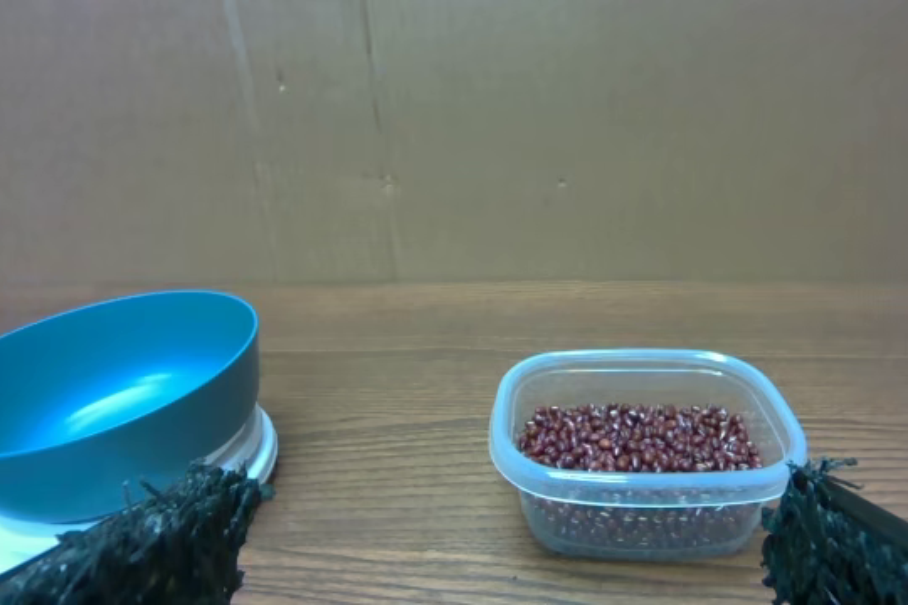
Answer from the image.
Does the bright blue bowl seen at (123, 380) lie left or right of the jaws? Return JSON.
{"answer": "left"}
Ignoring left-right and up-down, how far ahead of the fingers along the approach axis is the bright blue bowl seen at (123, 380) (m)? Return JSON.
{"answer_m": 0.244}
